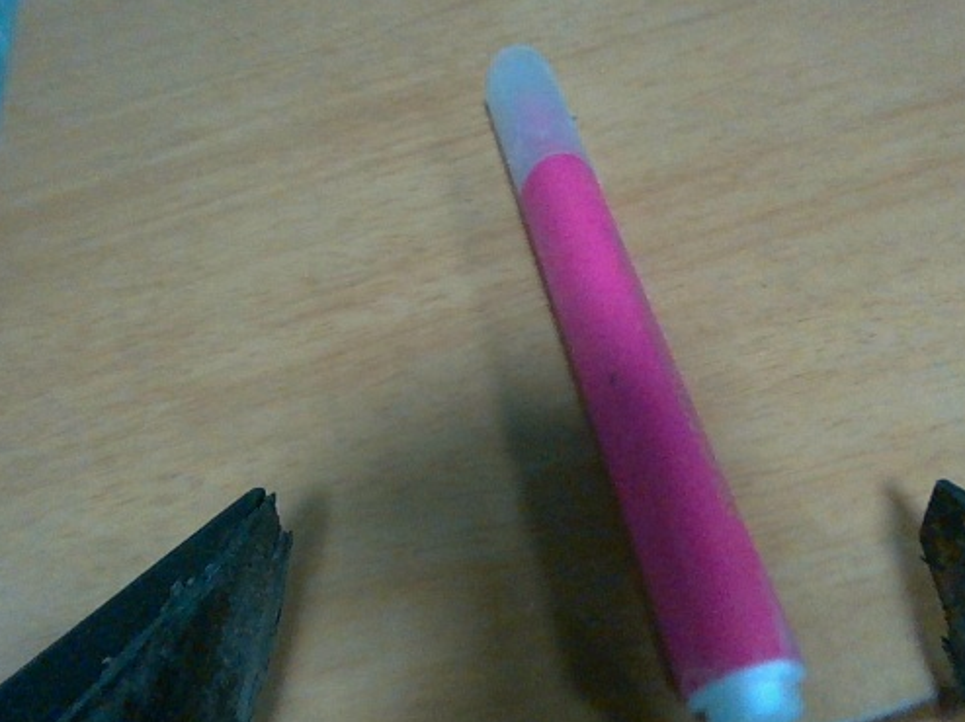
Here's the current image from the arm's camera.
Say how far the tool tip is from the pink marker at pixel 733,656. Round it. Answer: about 1in
